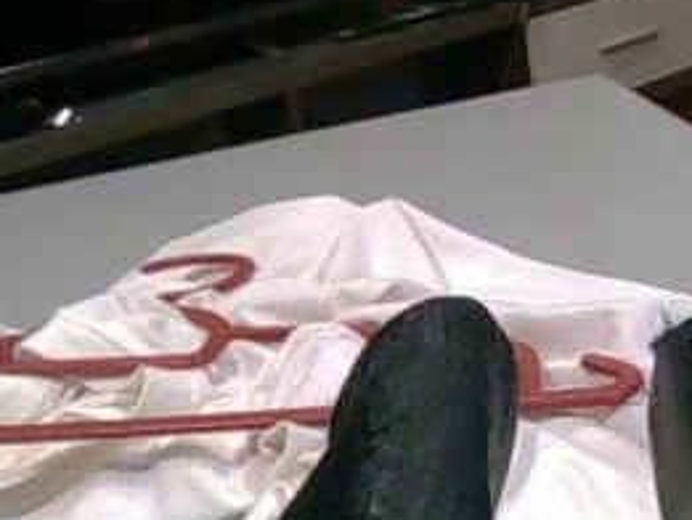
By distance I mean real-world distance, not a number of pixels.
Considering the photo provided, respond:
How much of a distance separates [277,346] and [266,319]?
26mm

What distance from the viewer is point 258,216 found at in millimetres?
555

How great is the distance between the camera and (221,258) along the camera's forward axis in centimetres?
52.6

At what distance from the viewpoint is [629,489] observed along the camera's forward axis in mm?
277

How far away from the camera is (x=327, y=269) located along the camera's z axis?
48.1 cm

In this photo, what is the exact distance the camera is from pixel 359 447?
78 millimetres

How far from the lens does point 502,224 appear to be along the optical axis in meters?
0.554

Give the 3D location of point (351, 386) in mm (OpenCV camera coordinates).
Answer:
(1, 11, 93)

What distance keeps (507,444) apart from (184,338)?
0.328 metres

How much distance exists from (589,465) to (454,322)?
205mm

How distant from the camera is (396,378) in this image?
8.7 centimetres

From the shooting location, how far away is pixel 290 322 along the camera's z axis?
426 mm

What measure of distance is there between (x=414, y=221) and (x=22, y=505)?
222 mm

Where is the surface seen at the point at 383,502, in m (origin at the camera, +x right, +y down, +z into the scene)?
(0.002, 0.016, 0.070)

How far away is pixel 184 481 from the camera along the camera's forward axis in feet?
1.120

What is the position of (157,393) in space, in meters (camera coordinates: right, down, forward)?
(-0.062, 0.045, 0.373)
